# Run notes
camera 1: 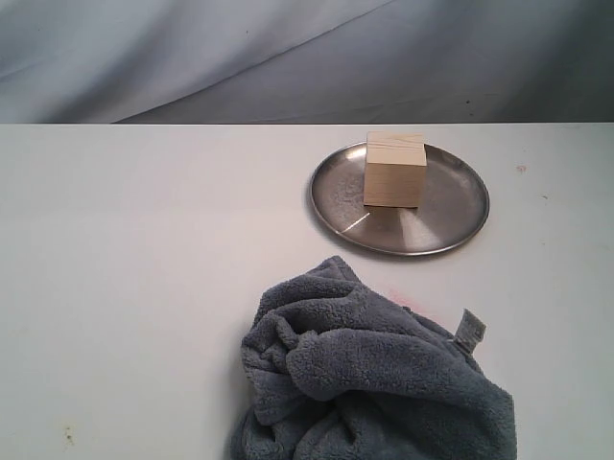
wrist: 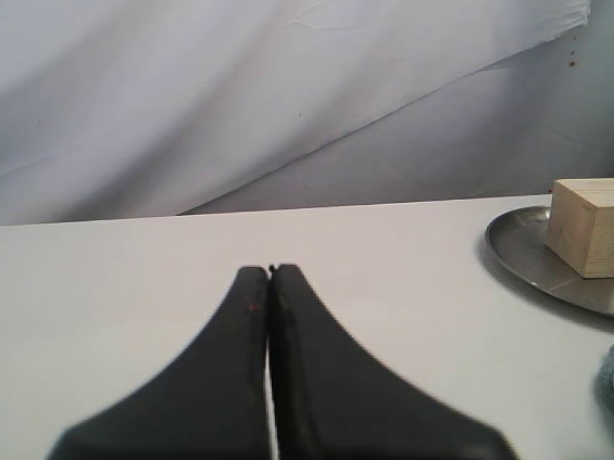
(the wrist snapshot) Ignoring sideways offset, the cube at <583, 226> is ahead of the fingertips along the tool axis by 29.0 centimetres.
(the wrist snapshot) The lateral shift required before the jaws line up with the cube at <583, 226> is 25.3 centimetres right.
